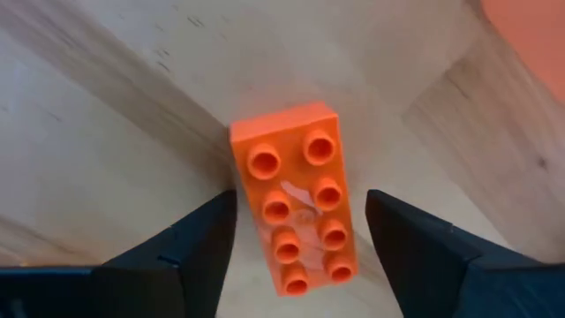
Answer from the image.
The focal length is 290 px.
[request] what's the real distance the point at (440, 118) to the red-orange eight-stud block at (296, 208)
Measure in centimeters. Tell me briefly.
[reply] Estimated: 6.7 cm.
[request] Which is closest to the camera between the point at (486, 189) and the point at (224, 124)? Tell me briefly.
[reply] The point at (224, 124).
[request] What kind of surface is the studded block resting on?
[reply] A pale, wood-patterned surface
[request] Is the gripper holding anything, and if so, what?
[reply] It doesn't appear to be holding anything; its fingers are open on either side of an orange block.
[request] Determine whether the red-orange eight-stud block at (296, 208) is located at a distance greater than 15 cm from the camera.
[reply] nope
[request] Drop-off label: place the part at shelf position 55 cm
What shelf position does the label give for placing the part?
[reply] 55 cm
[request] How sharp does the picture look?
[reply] Slightly blurry and soft
